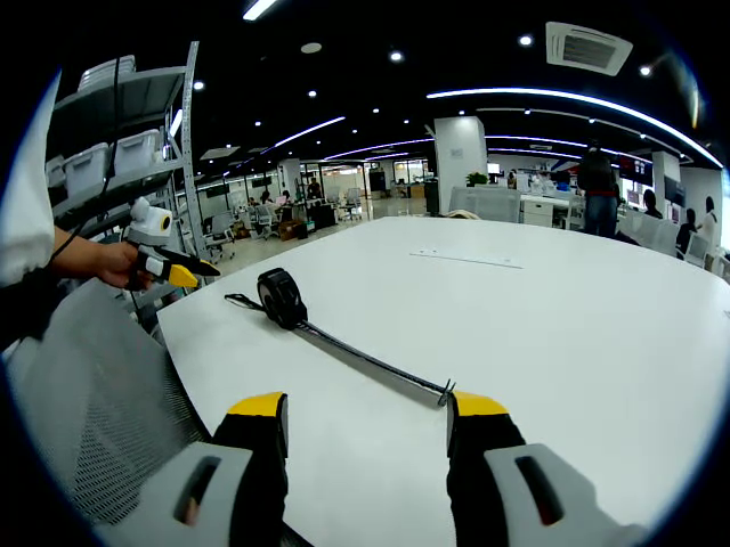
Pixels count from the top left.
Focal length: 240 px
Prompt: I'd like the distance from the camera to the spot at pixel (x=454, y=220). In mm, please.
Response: Estimated at 1043 millimeters.

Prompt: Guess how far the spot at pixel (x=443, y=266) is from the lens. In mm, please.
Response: It's about 530 millimeters away.

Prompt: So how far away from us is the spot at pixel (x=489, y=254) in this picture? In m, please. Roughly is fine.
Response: Somewhere near 0.57 meters.

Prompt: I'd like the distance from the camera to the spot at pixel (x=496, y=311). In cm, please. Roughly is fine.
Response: Maybe 33 centimeters.

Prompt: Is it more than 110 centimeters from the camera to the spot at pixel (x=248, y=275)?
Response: No

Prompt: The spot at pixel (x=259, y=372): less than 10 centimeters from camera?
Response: No

